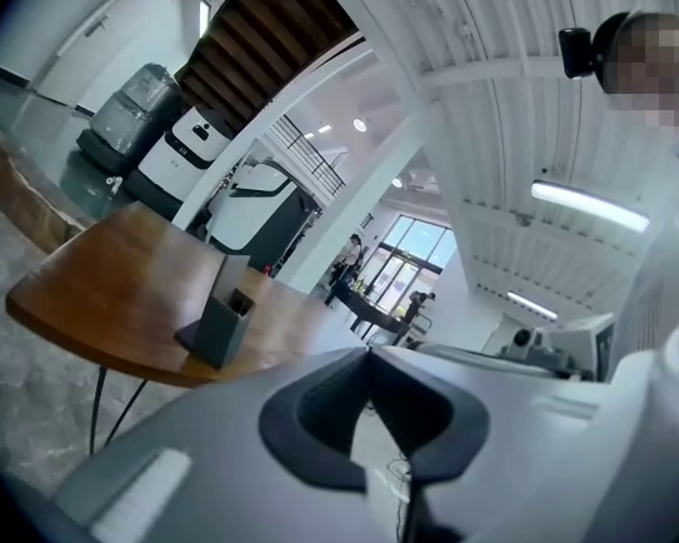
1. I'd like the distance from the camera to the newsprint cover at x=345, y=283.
I can't tell, because I don't see any newsprint cover.
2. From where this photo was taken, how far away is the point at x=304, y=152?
About 5.75 m from the camera.
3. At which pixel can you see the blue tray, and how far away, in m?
There isn't a blue tray in this view.
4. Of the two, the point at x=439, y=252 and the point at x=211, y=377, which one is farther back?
The point at x=439, y=252 lies farther out.
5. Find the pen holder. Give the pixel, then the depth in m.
x=223, y=319, 0.25 m
